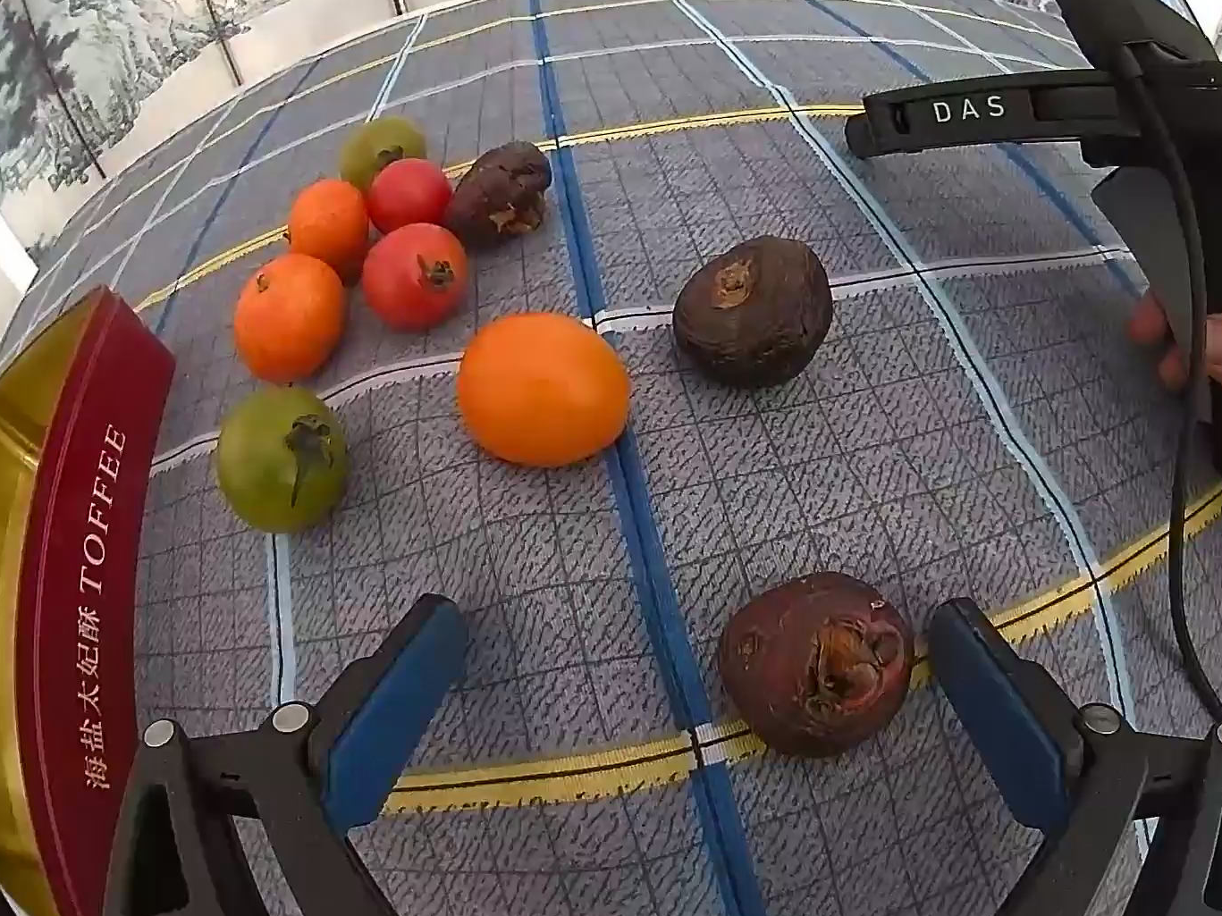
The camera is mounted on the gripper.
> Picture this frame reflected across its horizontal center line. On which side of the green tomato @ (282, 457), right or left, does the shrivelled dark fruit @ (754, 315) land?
right
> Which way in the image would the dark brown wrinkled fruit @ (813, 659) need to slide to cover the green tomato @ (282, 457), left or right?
left
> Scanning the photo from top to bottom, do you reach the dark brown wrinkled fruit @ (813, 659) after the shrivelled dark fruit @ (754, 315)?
yes
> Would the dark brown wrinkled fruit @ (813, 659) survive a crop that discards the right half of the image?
no
